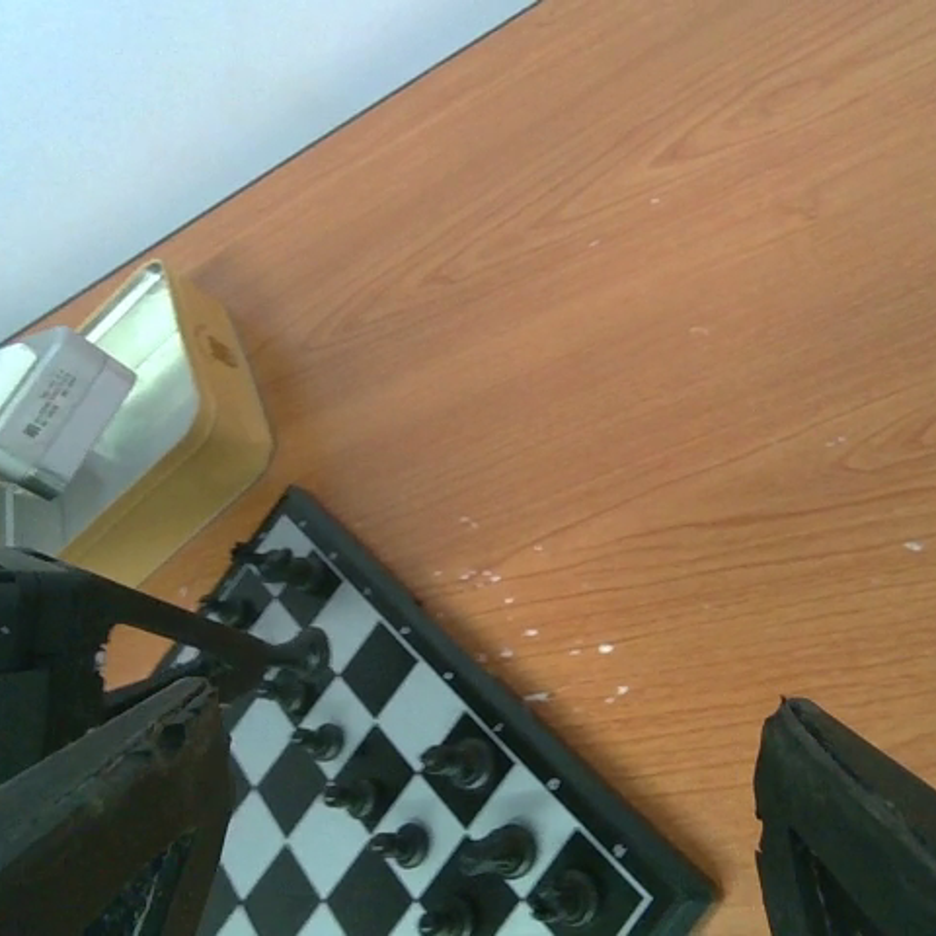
Give me the fingertip distance to the board @ [301, 872]. -> About 26.5 cm from the board @ [301, 872].
